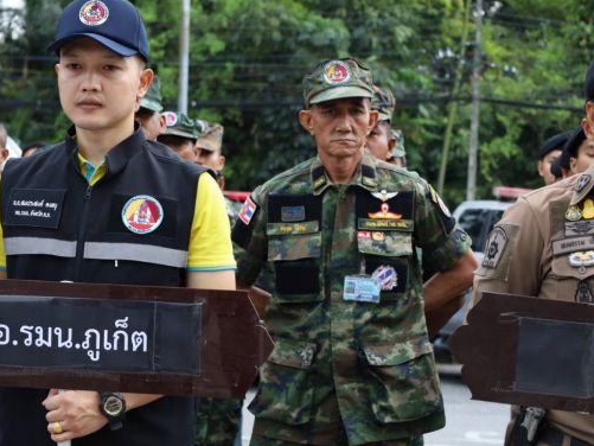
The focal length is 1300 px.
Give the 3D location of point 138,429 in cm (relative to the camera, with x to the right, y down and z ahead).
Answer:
(-42, 54, 339)

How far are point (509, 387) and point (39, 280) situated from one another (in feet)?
4.01

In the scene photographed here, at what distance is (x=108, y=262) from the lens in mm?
3424

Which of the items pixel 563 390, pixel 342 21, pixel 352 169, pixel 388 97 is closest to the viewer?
pixel 563 390

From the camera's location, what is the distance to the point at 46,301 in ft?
10.5

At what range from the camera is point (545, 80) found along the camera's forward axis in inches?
1050

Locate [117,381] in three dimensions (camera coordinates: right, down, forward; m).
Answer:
(-0.44, 0.39, 3.17)

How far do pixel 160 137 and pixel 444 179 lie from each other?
2147cm

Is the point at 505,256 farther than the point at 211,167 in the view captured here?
No

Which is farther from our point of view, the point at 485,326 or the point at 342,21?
the point at 342,21

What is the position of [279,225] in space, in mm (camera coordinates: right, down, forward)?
(-67, 11, 4922)

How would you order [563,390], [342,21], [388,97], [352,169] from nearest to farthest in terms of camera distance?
[563,390] < [352,169] < [388,97] < [342,21]

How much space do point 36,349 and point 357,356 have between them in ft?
5.69

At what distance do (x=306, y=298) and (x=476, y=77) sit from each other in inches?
855

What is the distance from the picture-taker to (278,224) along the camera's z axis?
4926 mm

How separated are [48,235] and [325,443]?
5.25 ft

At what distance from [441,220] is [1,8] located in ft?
86.9

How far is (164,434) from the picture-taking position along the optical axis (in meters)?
3.43

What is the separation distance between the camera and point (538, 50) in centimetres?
2794

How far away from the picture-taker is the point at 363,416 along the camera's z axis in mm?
4629

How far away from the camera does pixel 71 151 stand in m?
3.59

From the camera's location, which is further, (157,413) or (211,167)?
(211,167)

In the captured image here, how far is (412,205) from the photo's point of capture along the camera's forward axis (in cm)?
492
